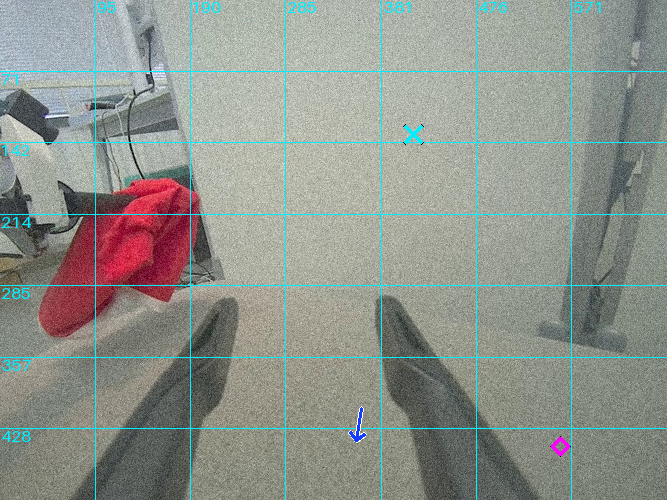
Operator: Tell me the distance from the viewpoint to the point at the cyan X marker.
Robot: 62 cm
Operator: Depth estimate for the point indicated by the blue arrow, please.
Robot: 23 cm
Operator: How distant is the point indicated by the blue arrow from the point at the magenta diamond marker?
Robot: 12 cm
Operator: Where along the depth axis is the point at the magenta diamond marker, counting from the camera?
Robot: 22 cm
